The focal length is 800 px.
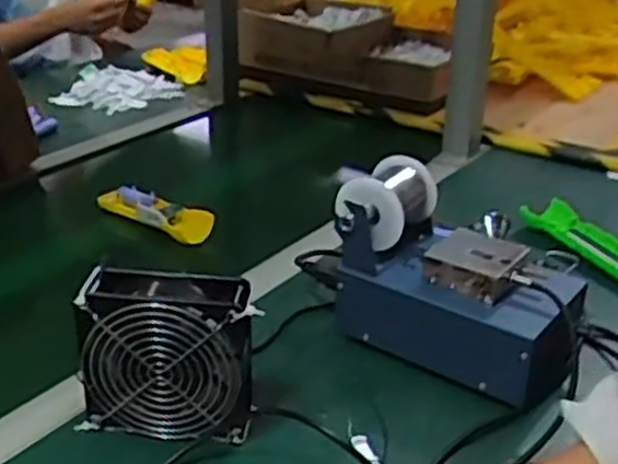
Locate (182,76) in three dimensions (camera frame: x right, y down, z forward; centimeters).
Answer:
(-23.7, -29.1, 147.5)

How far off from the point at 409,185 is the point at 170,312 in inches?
9.97

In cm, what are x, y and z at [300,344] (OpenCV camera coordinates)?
(-0.8, 9.7, 68.6)

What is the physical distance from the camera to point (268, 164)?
1228 millimetres

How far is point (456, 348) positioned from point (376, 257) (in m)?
0.100

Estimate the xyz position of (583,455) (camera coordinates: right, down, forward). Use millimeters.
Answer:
(144, 117, 424)

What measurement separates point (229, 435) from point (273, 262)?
26.1cm

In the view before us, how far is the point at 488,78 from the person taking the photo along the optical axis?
114.9cm

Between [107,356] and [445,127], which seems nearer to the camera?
[107,356]

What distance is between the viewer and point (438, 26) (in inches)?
52.29

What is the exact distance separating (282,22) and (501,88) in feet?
1.154

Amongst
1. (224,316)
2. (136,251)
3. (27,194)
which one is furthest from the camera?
(27,194)

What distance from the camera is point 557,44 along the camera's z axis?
123.3 centimetres

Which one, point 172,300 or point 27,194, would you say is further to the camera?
point 27,194

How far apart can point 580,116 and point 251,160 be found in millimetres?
477

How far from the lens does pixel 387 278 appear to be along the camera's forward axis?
2.161 feet

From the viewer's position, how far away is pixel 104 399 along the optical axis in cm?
57.6

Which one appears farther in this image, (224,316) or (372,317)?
(372,317)

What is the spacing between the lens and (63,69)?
1.655m

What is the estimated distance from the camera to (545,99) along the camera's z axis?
3.827 ft

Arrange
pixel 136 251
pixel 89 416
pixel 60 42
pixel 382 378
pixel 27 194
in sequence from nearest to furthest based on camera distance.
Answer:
pixel 89 416
pixel 382 378
pixel 136 251
pixel 27 194
pixel 60 42

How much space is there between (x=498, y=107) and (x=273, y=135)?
1.100 ft

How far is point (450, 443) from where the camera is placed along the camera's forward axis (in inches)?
22.60
